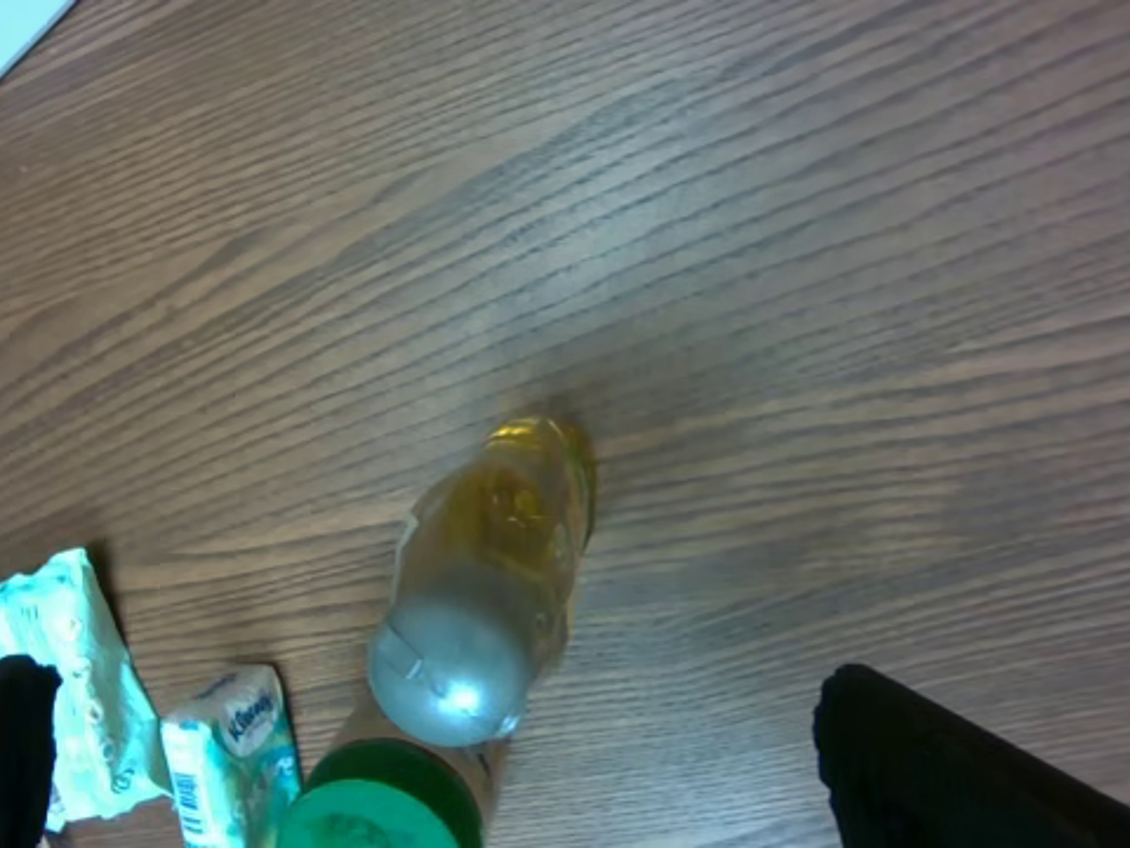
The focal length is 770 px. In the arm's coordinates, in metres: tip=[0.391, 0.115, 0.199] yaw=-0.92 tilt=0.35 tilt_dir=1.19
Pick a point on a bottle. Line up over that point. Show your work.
Bottle: at (469, 639)
Going straight down, the gripper lands at: (512, 554)
Gap right in the picture ≈ -0.006 m
Gap up in the picture ≈ -0.011 m
Picture right, in the arm's axes = (cos(yaw), sin(yaw)) = (cos(-0.92), sin(-0.92)) = (0.606, -0.796)
Picture up, in the arm's axes = (-sin(yaw), cos(yaw)) = (0.796, 0.606)
Move = gap right * picture right + gap up * picture up = -0.006 * (0.606, -0.796) + (-0.011) * (0.796, 0.606) = (-0.012, -0.002) m
Goal = tip + move = (0.391, 0.115) + (-0.012, -0.002) = (0.379, 0.113) m
Length of the move = sqrt((-0.012)^2 + (-0.002)^2) = 0.012 m
Lined up before moving (within 0.02 m)? 0.012 < 0.02, so yes
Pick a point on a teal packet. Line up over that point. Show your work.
Teal packet: at (41, 615)
Going straight down, the gripper lands at: (512, 554)
Gap right in the picture ≈ -0.213 m
Gap up in the picture ≈ -0.078 m
Picture right, in the arm's axes = (cos(yaw), sin(yaw)) = (cos(-0.92), sin(-0.92)) = (0.606, -0.796)
Picture up, in the arm's axes = (-sin(yaw), cos(yaw)) = (0.796, 0.606)
Move = gap right * picture right + gap up * picture up = -0.213 * (0.606, -0.796) + (-0.078) * (0.796, 0.606) = (-0.191, 0.122) m
Goal = tip + move = (0.391, 0.115) + (-0.191, 0.122) = (0.200, 0.237) m
Length of the move = sqrt((-0.191)^2 + 0.122^2) = 0.227 m
Lined up before moving (within 0.02 m)? 0.227 >= 0.02, so no
